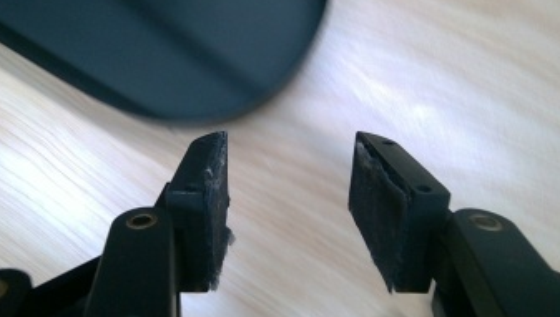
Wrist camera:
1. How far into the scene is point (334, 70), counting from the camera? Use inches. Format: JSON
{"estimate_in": 8.2}
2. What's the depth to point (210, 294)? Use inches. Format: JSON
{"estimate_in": 7.7}
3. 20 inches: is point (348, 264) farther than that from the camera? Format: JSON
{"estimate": false}
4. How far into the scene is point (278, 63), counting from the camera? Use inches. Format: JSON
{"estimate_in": 8.1}
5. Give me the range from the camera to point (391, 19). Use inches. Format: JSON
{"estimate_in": 8.4}
